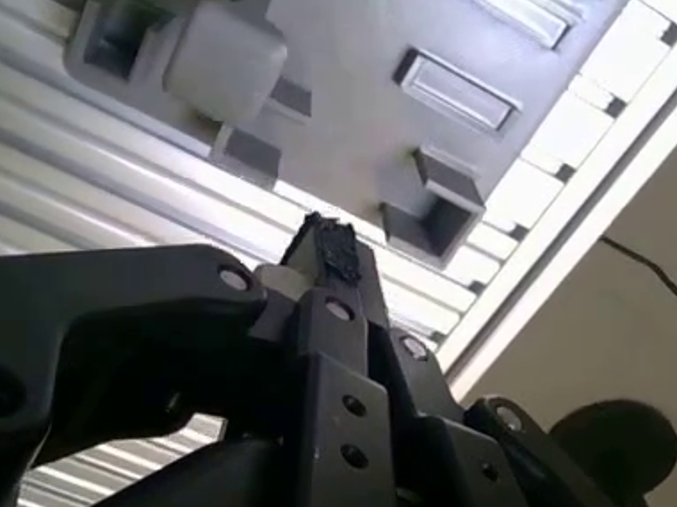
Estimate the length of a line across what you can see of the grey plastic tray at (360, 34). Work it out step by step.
Physical size ~ 22.9 cm
Edges: (68, 63), (581, 63)
Size in the image = 581 - 68 = 513 px
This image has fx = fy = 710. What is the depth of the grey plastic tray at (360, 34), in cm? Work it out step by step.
Distance = focal length * physical size / size in the image = 710 * 22.9 / 513 = 31.7 cm
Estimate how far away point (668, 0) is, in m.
0.319
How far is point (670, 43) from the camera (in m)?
0.330
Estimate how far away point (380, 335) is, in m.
0.125
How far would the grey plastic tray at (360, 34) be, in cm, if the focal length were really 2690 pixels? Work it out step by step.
Distance = focal length * physical size / size in the image = 2690 * 22.9 / 513 = 120.1 cm
